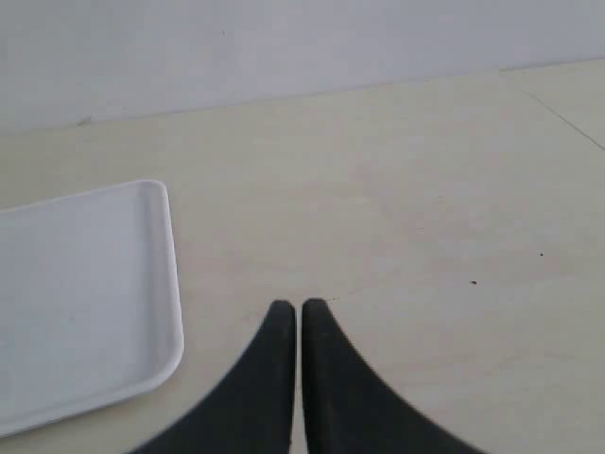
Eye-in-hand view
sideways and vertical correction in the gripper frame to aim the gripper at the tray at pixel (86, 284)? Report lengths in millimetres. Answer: left 170 millimetres and down 117 millimetres
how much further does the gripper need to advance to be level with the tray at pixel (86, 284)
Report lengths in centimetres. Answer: about 23.3 centimetres
